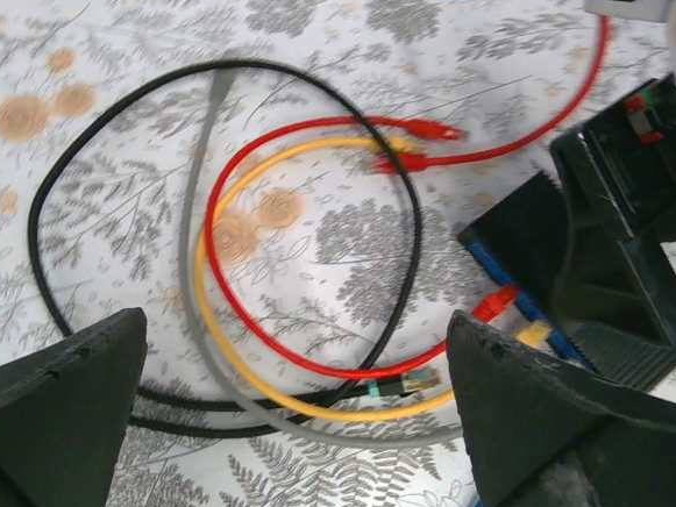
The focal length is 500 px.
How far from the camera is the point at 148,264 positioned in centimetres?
32.4

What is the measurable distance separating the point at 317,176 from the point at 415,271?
9.7cm

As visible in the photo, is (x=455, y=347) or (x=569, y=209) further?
(x=569, y=209)

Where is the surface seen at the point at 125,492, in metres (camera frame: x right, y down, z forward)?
(-0.125, 0.141, 0.283)

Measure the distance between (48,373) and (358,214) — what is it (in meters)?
0.272

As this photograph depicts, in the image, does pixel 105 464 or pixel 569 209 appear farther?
pixel 569 209

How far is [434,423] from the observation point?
310 mm

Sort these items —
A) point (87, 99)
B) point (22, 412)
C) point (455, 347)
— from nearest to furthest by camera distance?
point (22, 412), point (455, 347), point (87, 99)

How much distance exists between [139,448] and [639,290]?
0.275 m

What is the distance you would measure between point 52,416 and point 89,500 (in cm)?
2.9

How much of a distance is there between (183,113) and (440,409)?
27.0 cm

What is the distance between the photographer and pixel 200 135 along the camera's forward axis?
1.166ft

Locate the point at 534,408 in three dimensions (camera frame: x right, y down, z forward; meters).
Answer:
(0.036, 0.028, 0.094)

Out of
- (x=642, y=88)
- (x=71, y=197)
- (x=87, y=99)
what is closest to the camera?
(x=642, y=88)

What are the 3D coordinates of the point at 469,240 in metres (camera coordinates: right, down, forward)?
(0.084, -0.009, 0.330)

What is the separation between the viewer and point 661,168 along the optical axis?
0.220 metres

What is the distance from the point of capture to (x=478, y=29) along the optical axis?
401 mm

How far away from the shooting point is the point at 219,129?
0.358 meters

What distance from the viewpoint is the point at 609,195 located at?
0.207m

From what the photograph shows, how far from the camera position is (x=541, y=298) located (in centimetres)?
31.2

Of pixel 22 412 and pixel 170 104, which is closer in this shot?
pixel 22 412

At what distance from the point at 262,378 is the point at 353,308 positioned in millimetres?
73

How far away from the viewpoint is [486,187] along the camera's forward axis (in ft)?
1.183
